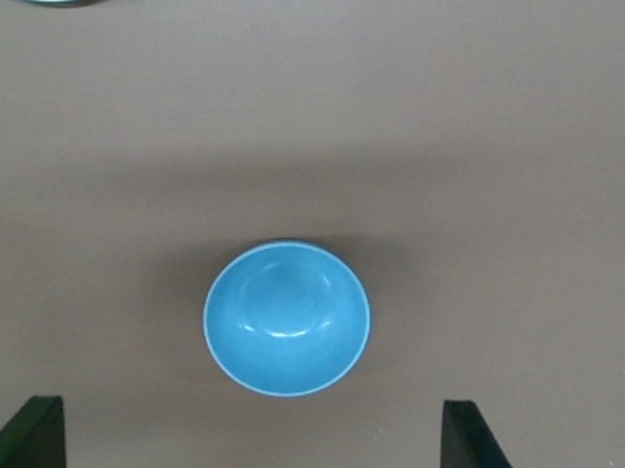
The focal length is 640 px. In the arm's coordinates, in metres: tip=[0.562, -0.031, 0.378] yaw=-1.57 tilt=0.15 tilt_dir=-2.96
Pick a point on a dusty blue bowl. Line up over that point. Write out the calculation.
Dusty blue bowl: pixel (286, 318)
Going straight down, the gripper lands at: (272, 140)
Error right in the image ≈ 0.007 m
Error up in the image ≈ -0.156 m
Image right, in the arm's axes = (cos(yaw), sin(yaw)) = (cos(-1.57), sin(-1.57)) = (0.001, -1.000)
Image up, in the arm's axes = (-sin(yaw), cos(yaw)) = (1.000, 0.001)
Move = error right × image right + error up × image up = 0.007 × (0.001, -1.000) + (-0.156) × (1.000, 0.001) = (-0.156, -0.007) m
Goal = tip + move = (0.562, -0.031) + (-0.156, -0.007) = (0.406, -0.038) m
Length of the move = √((-0.156)² + (-0.007)²) = 0.156 m
Lined up already (within 0.02 m)? 0.156 ≥ 0.02, so no
